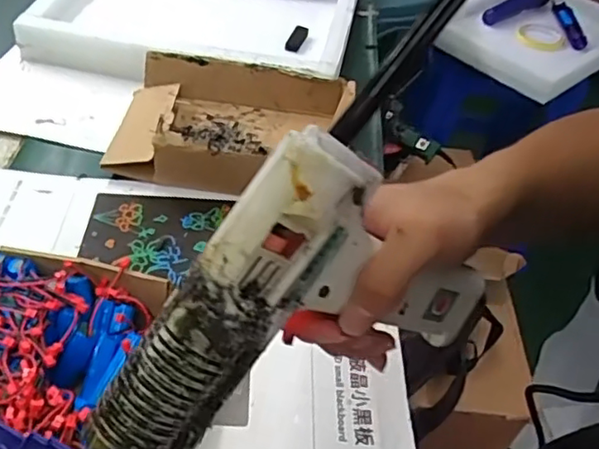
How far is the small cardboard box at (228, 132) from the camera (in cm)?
58.8
